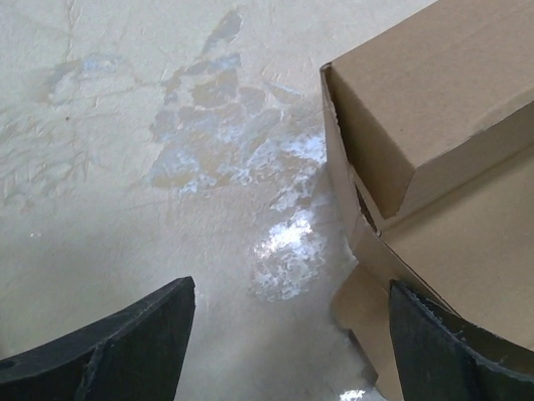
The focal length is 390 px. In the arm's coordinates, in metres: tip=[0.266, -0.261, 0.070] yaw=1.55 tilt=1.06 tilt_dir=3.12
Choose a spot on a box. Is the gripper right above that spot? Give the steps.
Box: at (477, 120)
Going straight down, the gripper lands at: (293, 295)
Error right in the picture ≈ 0.055 m
Error up in the picture ≈ 0.045 m
Picture right, in the arm's axes = (cos(yaw), sin(yaw)) = (cos(1.55), sin(1.55)) = (0.021, 1.000)
Picture up, in the arm's axes = (-sin(yaw), cos(yaw)) = (-1.000, 0.021)
Move = error right * picture right + error up * picture up = 0.055 * (0.021, 1.000) + 0.045 * (-1.000, 0.021) = (-0.044, 0.056) m
Goal = tip + move = (0.266, -0.261) + (-0.044, 0.056) = (0.222, -0.205) m
Length of the move = sqrt((-0.044)^2 + 0.056^2) = 0.071 m
Lined up (within 0.02 m)? 0.071 >= 0.02, so no
